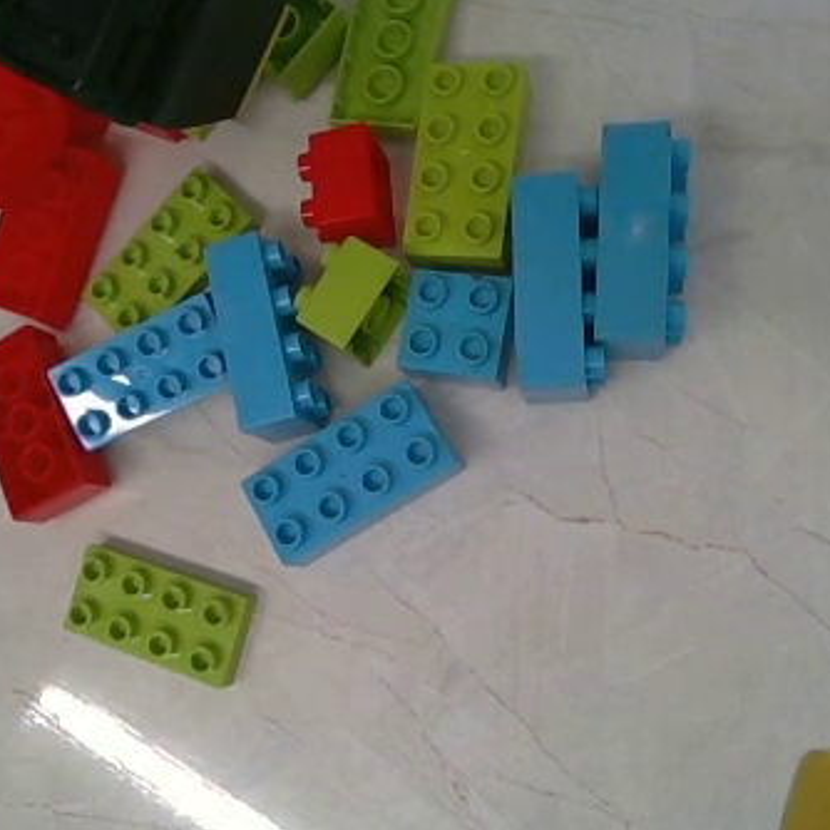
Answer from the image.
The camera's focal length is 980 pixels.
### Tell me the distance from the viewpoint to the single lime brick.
Around 33.2 centimeters.

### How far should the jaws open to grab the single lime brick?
The single lime brick: about 3.5 centimeters.

